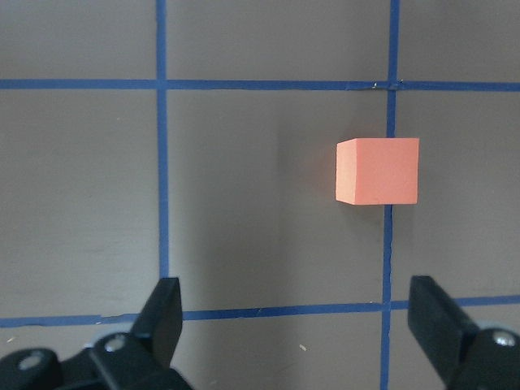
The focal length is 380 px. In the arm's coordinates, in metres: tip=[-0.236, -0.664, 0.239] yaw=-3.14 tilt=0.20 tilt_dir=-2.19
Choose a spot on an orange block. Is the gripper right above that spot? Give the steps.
Orange block: at (376, 168)
Going straight down, the gripper lands at: (256, 220)
Offset right in the picture ≈ 0.106 m
Offset up in the picture ≈ 0.052 m
Picture right, in the arm's axes = (cos(yaw), sin(yaw)) = (cos(-3.14), sin(-3.14)) = (-1.000, -0.002)
Picture up, in the arm's axes = (-sin(yaw), cos(yaw)) = (0.002, -1.000)
Move = offset right · picture right + offset up · picture up = 0.106 · (-1.000, -0.002) + 0.052 · (0.002, -1.000) = (-0.106, -0.052) m
Target = tip + move = (-0.236, -0.664) + (-0.106, -0.052) = (-0.342, -0.716) m
Distance to move = √((-0.106)² + (-0.052)²) = 0.118 m
Lined up (within 0.02 m)? 0.118 ≥ 0.02, so no
